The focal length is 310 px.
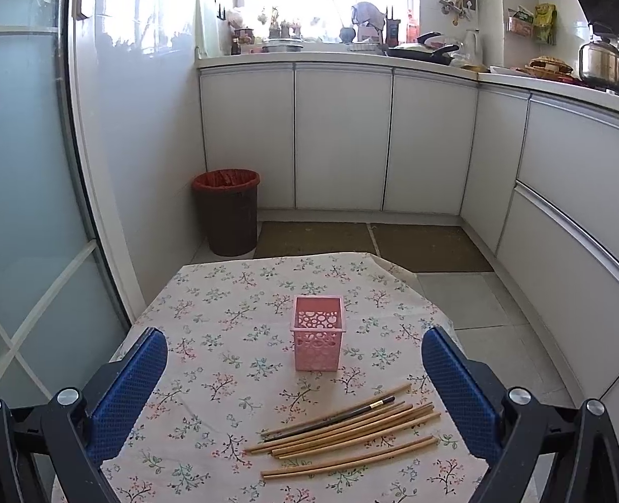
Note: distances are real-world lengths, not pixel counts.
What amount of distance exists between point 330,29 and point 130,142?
1412 mm

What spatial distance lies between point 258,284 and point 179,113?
2.431 ft

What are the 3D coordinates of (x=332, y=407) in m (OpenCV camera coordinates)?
(0.035, 0.228, 0.419)

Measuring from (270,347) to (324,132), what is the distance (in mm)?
989

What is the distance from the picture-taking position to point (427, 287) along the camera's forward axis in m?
1.09

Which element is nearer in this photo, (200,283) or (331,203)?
(200,283)

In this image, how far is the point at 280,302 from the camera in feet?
2.04

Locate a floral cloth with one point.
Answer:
(215,319)

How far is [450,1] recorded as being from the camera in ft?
4.07

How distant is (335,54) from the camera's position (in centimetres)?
105.8

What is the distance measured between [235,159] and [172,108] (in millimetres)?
414

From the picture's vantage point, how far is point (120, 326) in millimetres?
544

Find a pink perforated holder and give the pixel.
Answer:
[318, 340]

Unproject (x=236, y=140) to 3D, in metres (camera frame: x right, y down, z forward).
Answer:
(-0.310, -0.474, 1.263)

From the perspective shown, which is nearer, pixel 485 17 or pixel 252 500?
pixel 252 500

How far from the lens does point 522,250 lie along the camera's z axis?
3.013 feet

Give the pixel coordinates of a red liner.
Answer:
(227,181)

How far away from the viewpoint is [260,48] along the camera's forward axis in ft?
4.67

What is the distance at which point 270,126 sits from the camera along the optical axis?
4.032 ft

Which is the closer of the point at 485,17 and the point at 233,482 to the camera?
the point at 233,482
